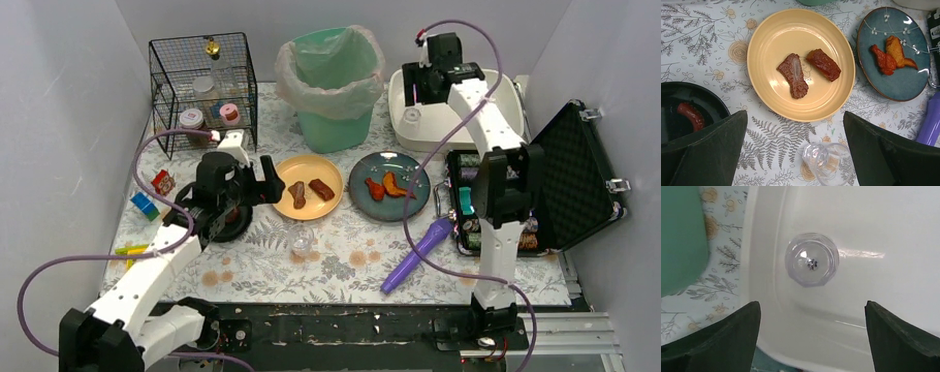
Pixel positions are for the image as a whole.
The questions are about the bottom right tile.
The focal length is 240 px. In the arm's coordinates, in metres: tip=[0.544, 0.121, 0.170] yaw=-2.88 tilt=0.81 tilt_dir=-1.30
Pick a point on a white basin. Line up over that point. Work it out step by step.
White basin: at (913, 218)
Where the gripper would land: (814, 284)
Error right in the image: about 0.115 m
Error up in the image: about 0.078 m
Image right, in the arm's axes = (cos(yaw), sin(yaw)) = (cos(-2.88), sin(-2.88)) = (-0.966, -0.259)
Image up, in the arm's axes = (-sin(yaw), cos(yaw)) = (0.259, -0.966)
Move = error right * image right + error up * image up = 0.115 * (-0.966, -0.259) + 0.078 * (0.259, -0.966) = (-0.091, -0.105) m
Target = tip + move = (0.544, 0.121) + (-0.091, -0.105) = (0.453, 0.016) m
Distance to move = sqrt((-0.091)^2 + (-0.105)^2) = 0.139 m
Lined up already (within 0.02 m)? 0.139 >= 0.02, so no
